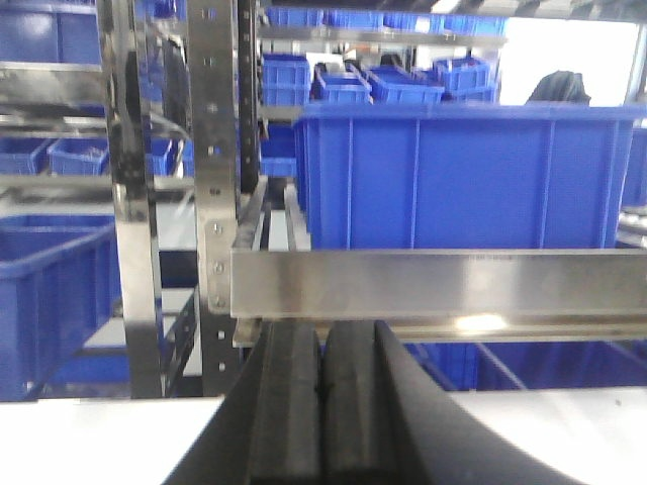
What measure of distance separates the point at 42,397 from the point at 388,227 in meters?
0.494

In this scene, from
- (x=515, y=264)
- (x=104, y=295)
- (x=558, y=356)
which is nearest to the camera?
(x=515, y=264)

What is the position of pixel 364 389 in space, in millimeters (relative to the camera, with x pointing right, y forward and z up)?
(7, 85, -28)

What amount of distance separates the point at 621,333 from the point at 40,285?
694 mm

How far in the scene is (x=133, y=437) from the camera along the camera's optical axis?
1.605 ft

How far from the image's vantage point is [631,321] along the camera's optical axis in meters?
0.565

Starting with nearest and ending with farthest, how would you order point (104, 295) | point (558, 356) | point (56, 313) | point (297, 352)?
point (297, 352), point (56, 313), point (104, 295), point (558, 356)

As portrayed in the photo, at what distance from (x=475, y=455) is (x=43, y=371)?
0.721 m

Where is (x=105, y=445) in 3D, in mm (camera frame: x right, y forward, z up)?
(-207, 478, -208)

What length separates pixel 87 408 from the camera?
52.5cm

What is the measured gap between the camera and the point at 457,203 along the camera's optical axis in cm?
51.2

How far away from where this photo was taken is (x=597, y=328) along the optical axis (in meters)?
0.561

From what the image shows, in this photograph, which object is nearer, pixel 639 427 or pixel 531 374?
pixel 639 427

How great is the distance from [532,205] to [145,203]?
0.424 meters

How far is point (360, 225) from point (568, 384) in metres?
1.061

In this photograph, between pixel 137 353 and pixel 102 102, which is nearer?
pixel 102 102

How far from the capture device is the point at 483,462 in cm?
6.3

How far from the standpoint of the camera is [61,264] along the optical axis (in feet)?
2.272

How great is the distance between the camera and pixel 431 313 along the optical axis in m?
0.525

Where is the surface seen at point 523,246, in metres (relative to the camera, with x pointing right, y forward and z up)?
(0.210, 0.526, -0.021)

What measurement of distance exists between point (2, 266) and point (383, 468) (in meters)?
0.638

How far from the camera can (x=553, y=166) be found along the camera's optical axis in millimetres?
507

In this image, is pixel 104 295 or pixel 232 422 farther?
pixel 104 295
